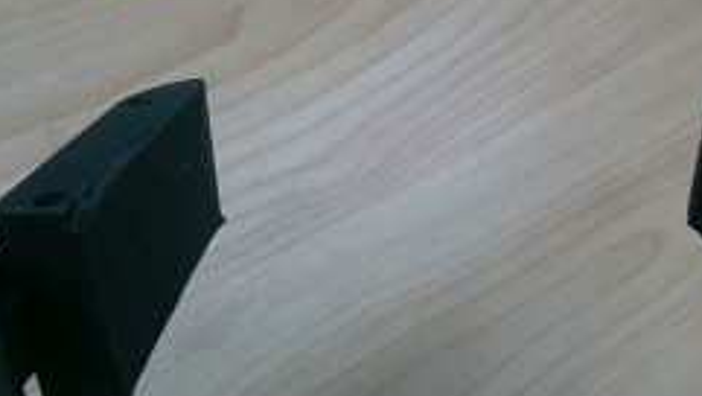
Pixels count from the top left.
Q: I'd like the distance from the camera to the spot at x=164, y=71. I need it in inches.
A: 7 in
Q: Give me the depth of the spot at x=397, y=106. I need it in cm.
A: 18 cm
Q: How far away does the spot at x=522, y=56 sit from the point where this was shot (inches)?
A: 8 in
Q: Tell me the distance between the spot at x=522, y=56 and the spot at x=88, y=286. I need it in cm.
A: 15 cm
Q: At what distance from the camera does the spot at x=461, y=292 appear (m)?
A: 0.15 m
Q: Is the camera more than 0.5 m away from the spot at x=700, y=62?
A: nope
